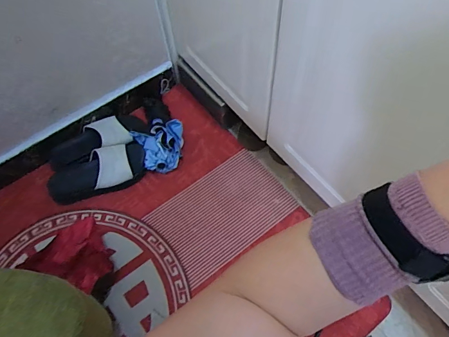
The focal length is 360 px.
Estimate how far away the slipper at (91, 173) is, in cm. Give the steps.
Edge pixels: (47, 186), (144, 159)
Physical size parallel to the image plane ≈ 25.1 cm
Size in pixels = √((144 − 47)² + (186 − 159)²) = 101 px
Distance from the camera = focal length × physical size ÷ size in pixels = 360 × 25.1 ÷ 101 = 89.5 cm
